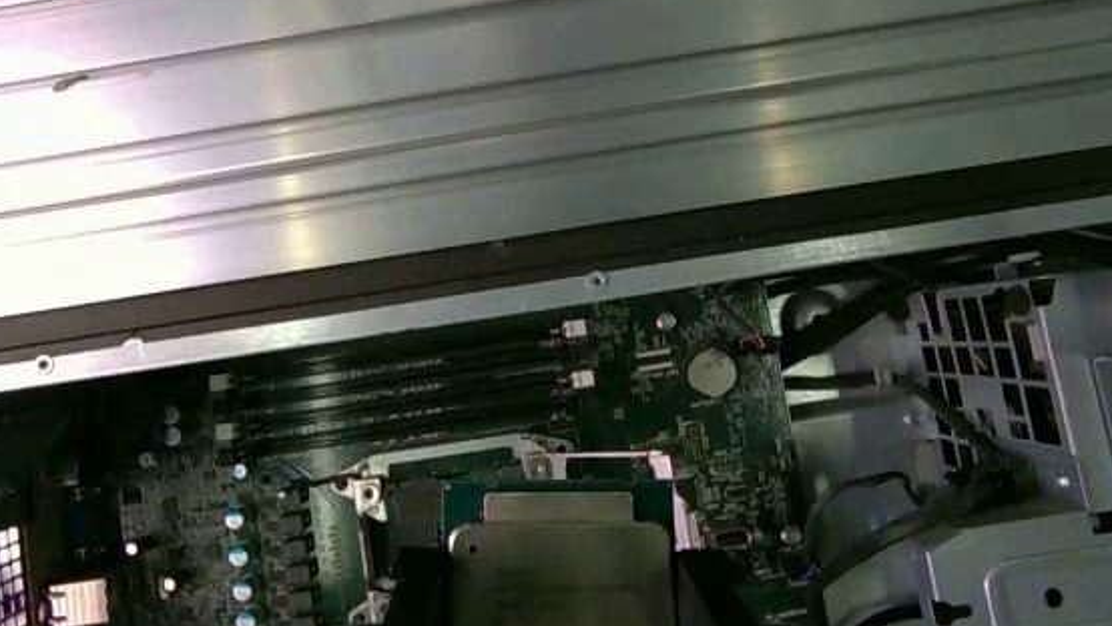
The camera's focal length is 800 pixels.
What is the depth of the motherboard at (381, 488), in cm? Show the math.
Real size ≈ 30.4 cm
Endpoints: (64, 519), (793, 450)
Apparent size = √((793 - 64)² + (519 - 450)²) = 732 px
Distance from the camera = focal length · real size / apparent size = 800 · 30.4 / 732 = 33.2 cm
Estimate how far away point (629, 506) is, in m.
0.155
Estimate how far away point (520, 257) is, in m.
0.193
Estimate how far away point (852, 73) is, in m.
0.375
